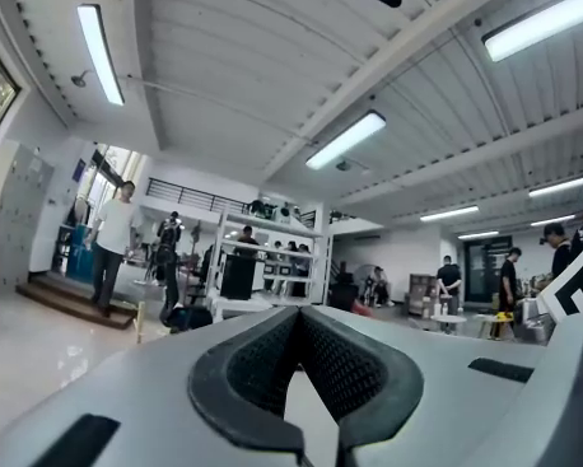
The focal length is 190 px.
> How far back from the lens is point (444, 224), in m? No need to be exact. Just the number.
4.90
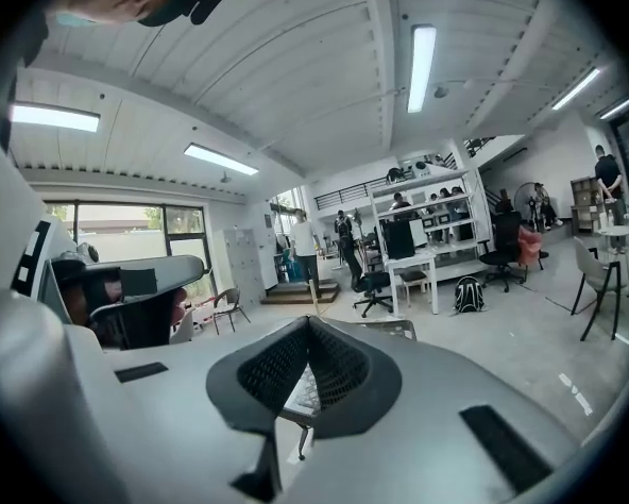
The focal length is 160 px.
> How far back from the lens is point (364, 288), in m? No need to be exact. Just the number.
2.16
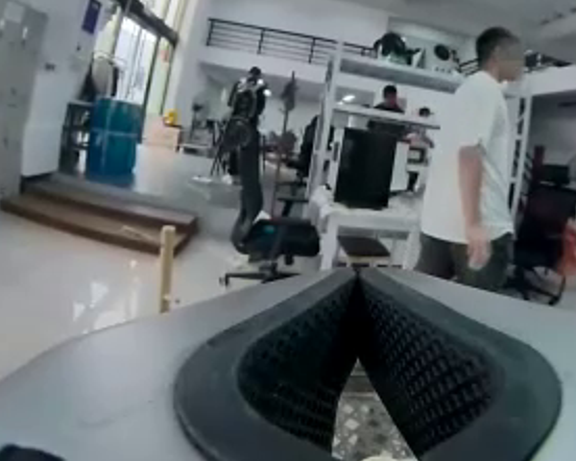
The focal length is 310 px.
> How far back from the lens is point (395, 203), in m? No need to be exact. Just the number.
2.18
